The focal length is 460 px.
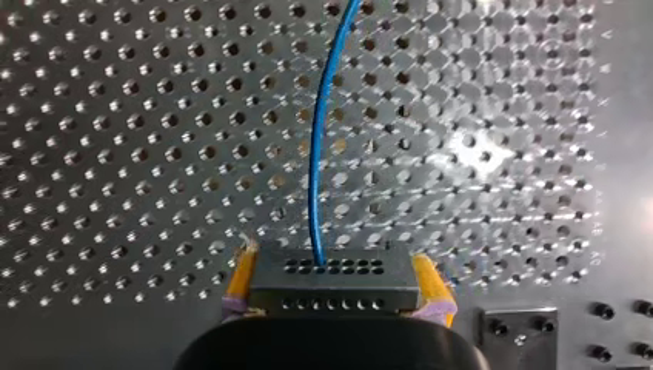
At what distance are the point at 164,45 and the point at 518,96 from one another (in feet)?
0.70

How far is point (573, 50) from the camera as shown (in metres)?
0.28

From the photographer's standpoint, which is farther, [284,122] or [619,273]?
[619,273]

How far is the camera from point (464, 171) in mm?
291

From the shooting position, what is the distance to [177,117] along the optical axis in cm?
27.7

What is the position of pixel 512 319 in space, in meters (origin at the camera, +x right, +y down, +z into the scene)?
(0.119, 0.079, 0.302)

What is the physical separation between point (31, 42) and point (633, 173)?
0.37 m

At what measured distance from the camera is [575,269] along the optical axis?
0.30m

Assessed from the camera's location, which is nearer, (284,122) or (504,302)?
(284,122)

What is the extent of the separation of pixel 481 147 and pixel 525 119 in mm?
31

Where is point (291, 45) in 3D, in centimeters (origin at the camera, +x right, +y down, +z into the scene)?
(-2.1, -8.9, 27.2)

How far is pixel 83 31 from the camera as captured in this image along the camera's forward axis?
267 millimetres

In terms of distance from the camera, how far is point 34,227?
0.29 meters

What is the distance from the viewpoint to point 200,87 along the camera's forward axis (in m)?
0.28

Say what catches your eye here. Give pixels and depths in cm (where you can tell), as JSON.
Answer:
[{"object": "blue cable", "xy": [316, 154]}, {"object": "connector", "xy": [334, 290]}, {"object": "perforated worktop", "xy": [116, 154], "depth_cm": 28.0}, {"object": "small screwed-down plate", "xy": [513, 330], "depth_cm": 30.3}]

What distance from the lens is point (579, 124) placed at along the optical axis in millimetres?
286

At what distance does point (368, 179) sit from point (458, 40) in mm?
97
